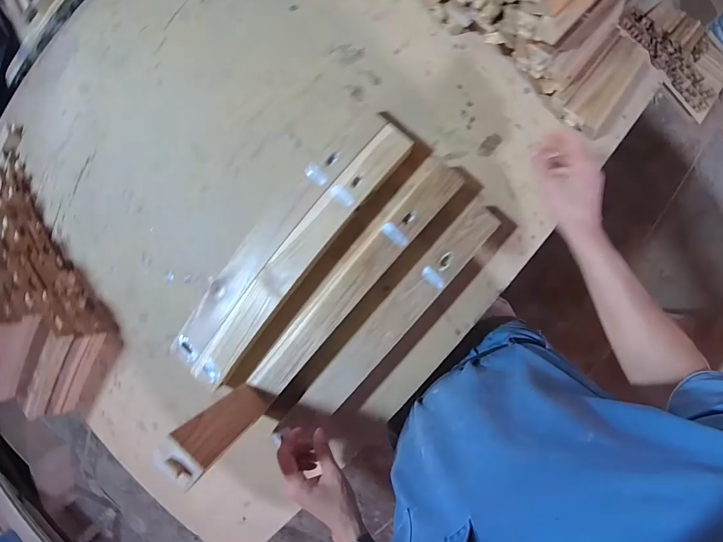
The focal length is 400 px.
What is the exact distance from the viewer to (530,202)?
0.55 m

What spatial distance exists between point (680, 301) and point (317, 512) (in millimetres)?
1689

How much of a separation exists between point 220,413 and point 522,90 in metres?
0.62

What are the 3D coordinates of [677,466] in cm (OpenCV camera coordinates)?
(16.8, 12.3, 15.6)

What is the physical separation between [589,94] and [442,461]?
0.55 metres

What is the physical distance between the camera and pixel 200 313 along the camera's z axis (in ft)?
1.79

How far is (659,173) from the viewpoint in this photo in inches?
53.48

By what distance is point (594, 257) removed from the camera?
37.2 cm

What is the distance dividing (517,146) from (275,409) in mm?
548

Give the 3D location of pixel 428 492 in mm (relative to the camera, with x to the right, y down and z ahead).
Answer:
(51, 215, 340)

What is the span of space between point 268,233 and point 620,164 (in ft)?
4.96

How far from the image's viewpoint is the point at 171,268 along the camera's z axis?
1.939 feet

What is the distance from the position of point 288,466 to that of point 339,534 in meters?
0.10

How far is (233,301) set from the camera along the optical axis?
1.771ft

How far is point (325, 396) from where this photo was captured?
1.757 ft

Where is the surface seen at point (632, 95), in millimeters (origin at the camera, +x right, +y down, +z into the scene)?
(457, -302, 522)

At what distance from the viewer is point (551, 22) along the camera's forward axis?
15.11 inches

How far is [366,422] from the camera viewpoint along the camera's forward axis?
22.36 inches
